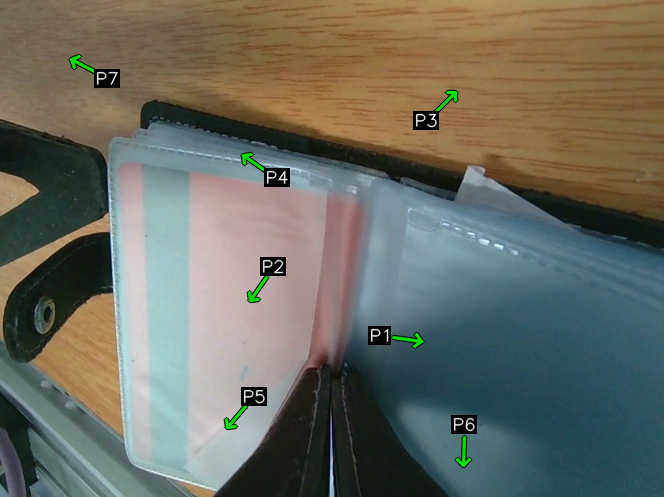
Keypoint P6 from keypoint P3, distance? 67 mm.
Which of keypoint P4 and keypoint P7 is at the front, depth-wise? Keypoint P4.
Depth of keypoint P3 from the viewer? 69 mm.
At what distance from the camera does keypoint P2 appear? 91 mm.
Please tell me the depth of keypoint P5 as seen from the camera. 105 mm.
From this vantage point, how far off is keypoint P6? 75 mm.
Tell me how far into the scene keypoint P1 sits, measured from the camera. 75 mm.
